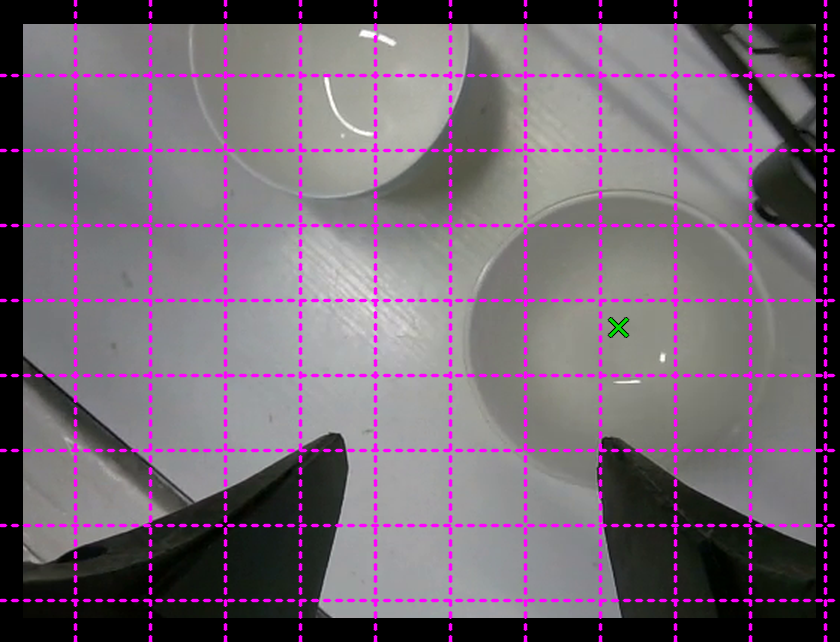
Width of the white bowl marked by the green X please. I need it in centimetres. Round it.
11 centimetres

